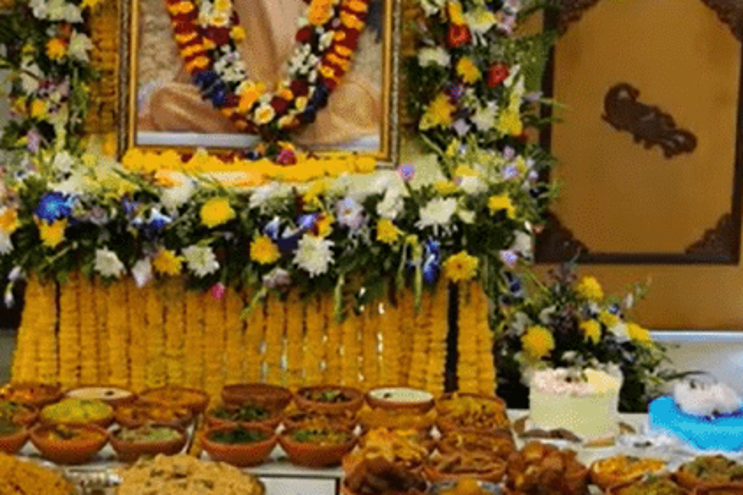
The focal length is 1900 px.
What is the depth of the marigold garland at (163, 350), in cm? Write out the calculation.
Endpoints: (169, 288), (168, 386)
Actual span ≈ 27.8 cm
Span in pixels = √((169 − 168)² + (386 − 288)²) = 98 px
Distance from the camera = focal length × actual span ÷ span in pixels = 1900 × 27.8 ÷ 98 = 539.0 cm
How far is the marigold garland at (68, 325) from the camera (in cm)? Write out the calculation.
Endpoints: (67, 282), (71, 387)
Actual span ≈ 29.6 cm
Span in pixels = √((71 − 67)² + (387 − 282)²) = 105 px
Distance from the camera = focal length × actual span ÷ span in pixels = 1900 × 29.6 ÷ 105 = 535.6 cm
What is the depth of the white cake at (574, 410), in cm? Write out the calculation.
Endpoints: (528, 405), (619, 405)
Actual span ≈ 18.8 cm
Span in pixels = 619 − 528 = 91 px
Distance from the camera = focal length × actual span ÷ span in pixels = 1900 × 18.8 ÷ 91 = 392.5 cm
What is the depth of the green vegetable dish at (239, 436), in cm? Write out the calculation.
Endpoints: (206, 435), (272, 435)
Actual span ≈ 12.9 cm
Span in pixels = 272 − 206 = 66 px
Distance from the camera = focal length × actual span ÷ span in pixels = 1900 × 12.9 ÷ 66 = 371.4 cm
